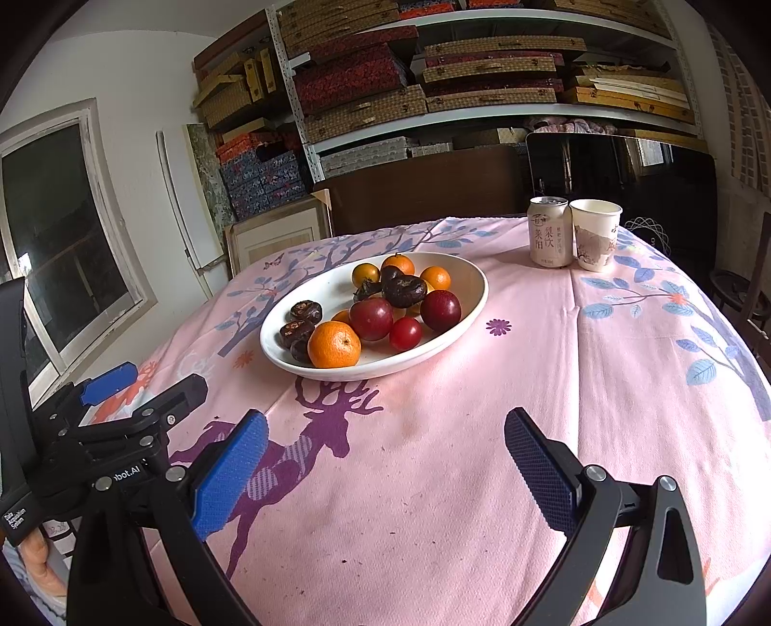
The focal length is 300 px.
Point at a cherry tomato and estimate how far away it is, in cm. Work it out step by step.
Location: (406, 333)
Edges: (393, 346), (418, 322)
Size in pixels = sqrt((418 - 393)^2 + (346 - 322)^2) = 35 px
Real size: about 3.1 cm
Distance = focal length * real size / size in pixels = 300 * 3.1 / 35 = 26.6 cm
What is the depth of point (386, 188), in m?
1.151
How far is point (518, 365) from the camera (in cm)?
23.2
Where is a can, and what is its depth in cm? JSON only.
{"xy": [548, 231], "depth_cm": 32.8}
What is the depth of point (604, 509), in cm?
4.6
